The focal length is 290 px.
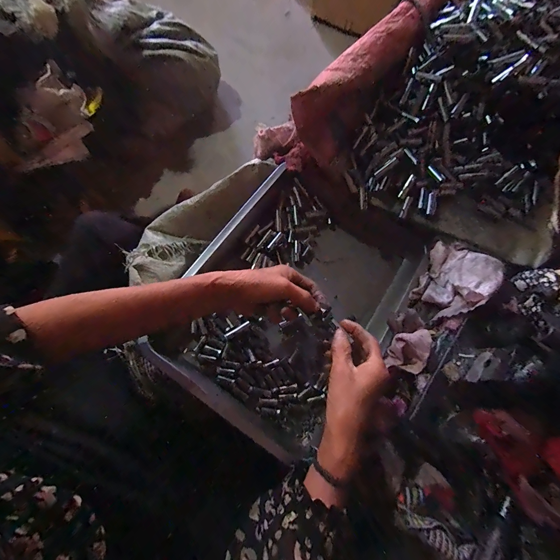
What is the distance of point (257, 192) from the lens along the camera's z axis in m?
0.454

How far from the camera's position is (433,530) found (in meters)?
0.307

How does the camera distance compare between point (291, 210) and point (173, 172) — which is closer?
point (291, 210)

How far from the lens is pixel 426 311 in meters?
0.409

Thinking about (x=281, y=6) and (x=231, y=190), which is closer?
(x=231, y=190)

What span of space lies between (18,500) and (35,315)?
20.7 centimetres

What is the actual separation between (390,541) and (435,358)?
0.639 feet

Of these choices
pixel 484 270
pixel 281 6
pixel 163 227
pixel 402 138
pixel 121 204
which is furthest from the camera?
pixel 281 6

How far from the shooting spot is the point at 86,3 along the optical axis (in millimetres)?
732

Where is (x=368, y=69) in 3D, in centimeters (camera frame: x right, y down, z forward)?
(12.6, -29.9, 41.5)

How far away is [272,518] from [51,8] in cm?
111.5

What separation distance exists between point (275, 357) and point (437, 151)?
0.392 metres

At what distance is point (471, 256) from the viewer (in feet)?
1.310

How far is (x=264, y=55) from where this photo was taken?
4.828 ft

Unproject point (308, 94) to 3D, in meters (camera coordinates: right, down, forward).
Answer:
(0.038, -0.246, 0.387)

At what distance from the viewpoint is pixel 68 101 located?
77.8 cm

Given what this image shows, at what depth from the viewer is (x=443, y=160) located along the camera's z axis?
44.3 cm

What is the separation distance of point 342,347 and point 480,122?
1.285ft

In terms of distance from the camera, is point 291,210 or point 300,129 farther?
point 291,210

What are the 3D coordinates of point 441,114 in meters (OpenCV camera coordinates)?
(0.239, -0.244, 0.432)

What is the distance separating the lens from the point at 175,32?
959 millimetres

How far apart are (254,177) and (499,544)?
0.541 meters

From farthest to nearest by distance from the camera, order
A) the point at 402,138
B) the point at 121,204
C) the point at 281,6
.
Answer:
1. the point at 281,6
2. the point at 121,204
3. the point at 402,138
